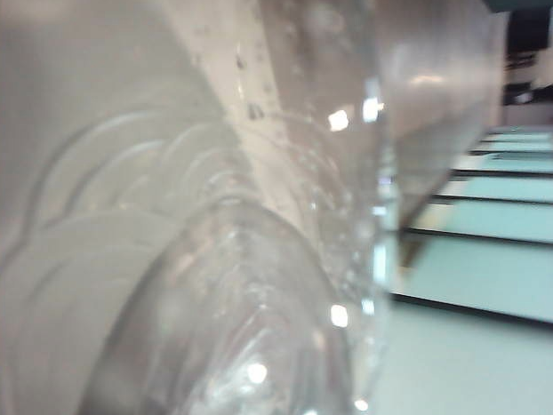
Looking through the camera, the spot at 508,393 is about 1.39m away.
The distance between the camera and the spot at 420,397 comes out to 1.42m.
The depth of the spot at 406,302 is 1.97m.
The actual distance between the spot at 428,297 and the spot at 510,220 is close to 1.31m.
